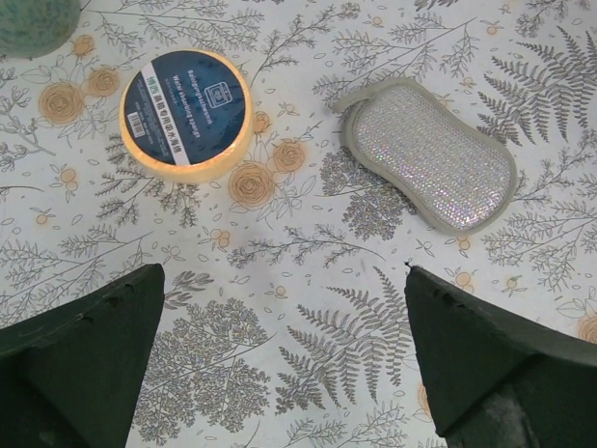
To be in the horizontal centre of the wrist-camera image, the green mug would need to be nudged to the right.
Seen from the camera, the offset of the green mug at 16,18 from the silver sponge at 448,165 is 340 mm left, 106 mm up and 39 mm back.
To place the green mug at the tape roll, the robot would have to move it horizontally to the right in the image.
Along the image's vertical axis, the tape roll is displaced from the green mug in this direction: down.
